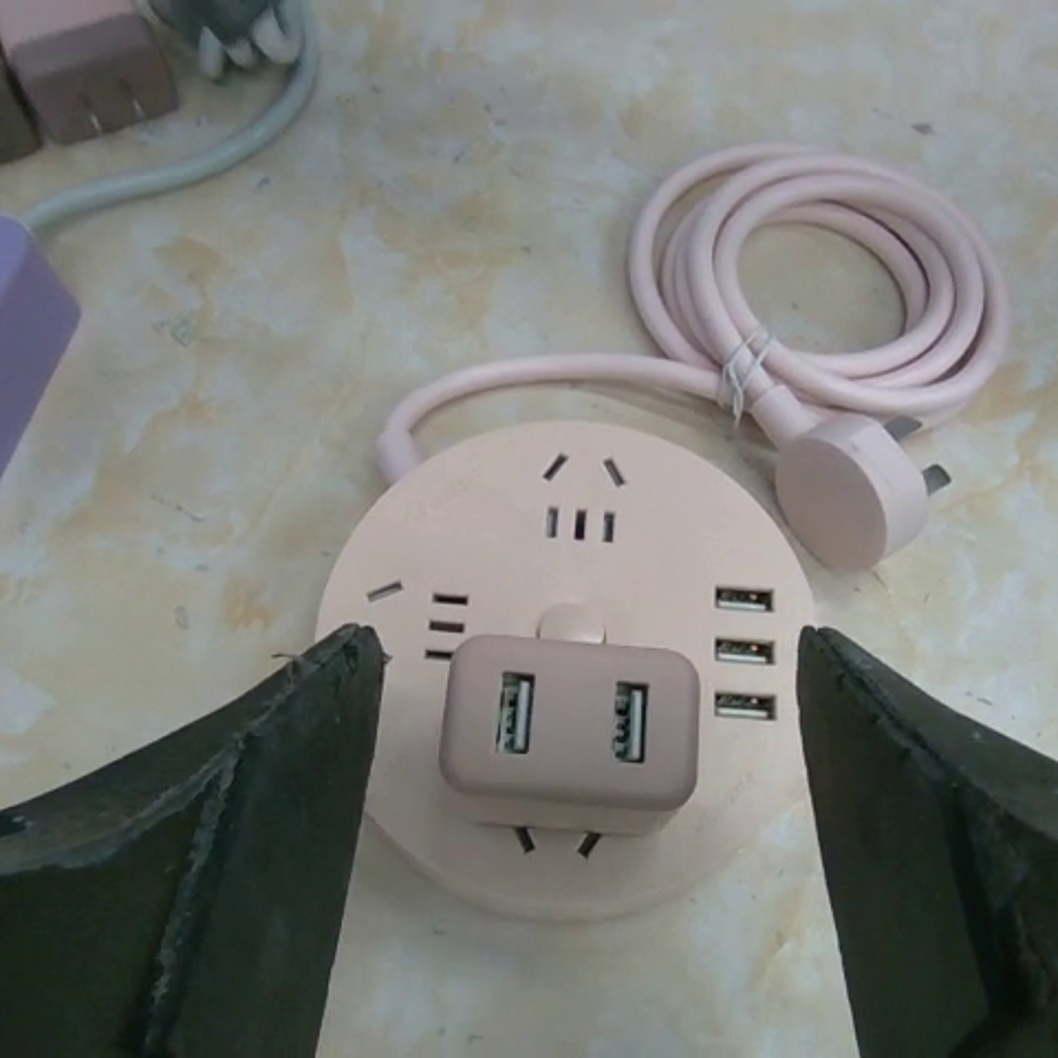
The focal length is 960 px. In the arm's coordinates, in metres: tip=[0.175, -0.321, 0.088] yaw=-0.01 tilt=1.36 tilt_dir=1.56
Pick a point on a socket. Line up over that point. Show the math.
Socket: at (470, 571)
Going straight down, the gripper lands at: (586, 658)
Gap right in the picture ≈ -0.025 m
Gap up in the picture ≈ 0.037 m
Picture right, in the arm's axes = (cos(yaw), sin(yaw)) = (cos(-0.01), sin(-0.01)) = (1.000, -0.010)
Picture up, in the arm's axes = (-sin(yaw), cos(yaw)) = (0.010, 1.000)
Move = gap right × picture right + gap up × picture up = -0.025 × (1.000, -0.010) + 0.037 × (0.010, 1.000) = (-0.025, 0.037) m
Goal = tip + move = (0.175, -0.321) + (-0.025, 0.037) = (0.150, -0.284) m
Distance to move = √((-0.025)² + 0.037²) = 0.045 m
Already lined up (within 0.02 m)? 0.045 ≥ 0.02, so no
